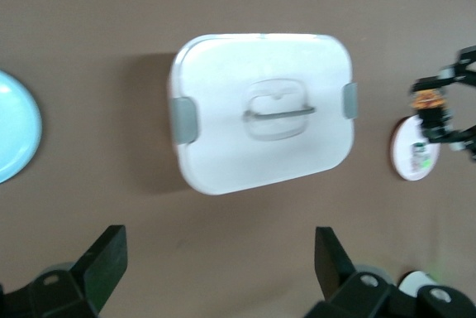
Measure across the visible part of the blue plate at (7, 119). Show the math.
Real size ≈ 15.6 cm
Edge pixels: (7, 74), (7, 179)
Size in pixels = 179 - 74 = 105 px
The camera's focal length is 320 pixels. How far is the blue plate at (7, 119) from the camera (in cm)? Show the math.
Distance from the camera = focal length * real size / size in pixels = 320 * 15.6 / 105 = 47.5 cm
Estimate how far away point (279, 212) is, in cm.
71.9
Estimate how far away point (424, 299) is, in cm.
9.5
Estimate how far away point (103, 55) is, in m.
0.539
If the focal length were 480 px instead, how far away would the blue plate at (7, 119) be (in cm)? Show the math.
Distance from the camera = focal length * real size / size in pixels = 480 * 15.6 / 105 = 71.3 cm
